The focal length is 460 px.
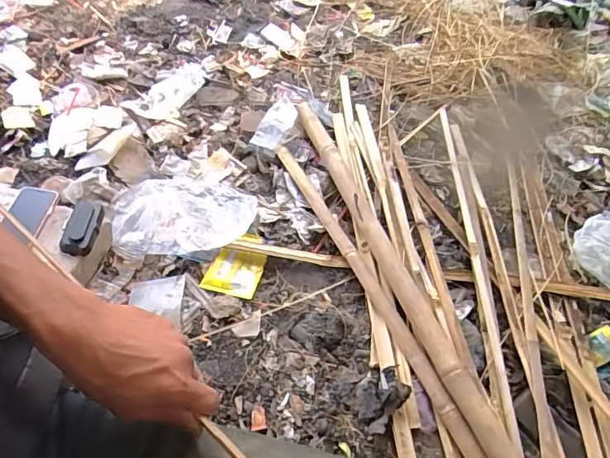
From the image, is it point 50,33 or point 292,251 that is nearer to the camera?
point 292,251

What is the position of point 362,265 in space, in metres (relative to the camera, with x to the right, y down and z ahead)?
(0.110, 0.071, 0.881)

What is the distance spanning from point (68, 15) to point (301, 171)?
0.842m

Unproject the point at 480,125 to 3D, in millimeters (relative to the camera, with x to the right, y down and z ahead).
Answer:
(445, -263, 1161)

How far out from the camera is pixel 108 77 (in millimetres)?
1179

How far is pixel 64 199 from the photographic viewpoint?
0.921 metres

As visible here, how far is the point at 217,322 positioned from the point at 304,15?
1.015 meters

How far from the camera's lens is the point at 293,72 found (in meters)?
1.246

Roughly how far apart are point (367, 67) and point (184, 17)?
1.796 ft

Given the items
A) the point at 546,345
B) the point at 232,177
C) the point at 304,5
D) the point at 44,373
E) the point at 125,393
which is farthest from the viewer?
the point at 304,5

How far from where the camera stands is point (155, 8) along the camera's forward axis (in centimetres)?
134.8

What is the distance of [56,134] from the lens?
103.9 centimetres

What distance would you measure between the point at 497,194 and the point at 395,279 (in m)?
0.390

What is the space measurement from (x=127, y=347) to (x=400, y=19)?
1371 millimetres

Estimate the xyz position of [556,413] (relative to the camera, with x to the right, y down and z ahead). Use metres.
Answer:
(0.424, 0.311, 0.773)

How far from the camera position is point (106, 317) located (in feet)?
1.230

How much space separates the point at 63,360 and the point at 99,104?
3.014 ft

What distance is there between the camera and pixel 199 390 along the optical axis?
0.381 metres

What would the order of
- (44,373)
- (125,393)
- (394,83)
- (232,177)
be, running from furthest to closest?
(394,83)
(232,177)
(44,373)
(125,393)

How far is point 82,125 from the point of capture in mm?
1030

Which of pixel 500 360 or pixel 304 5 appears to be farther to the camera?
pixel 304 5

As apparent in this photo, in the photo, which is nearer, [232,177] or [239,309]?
[239,309]

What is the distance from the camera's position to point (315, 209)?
0.968 m
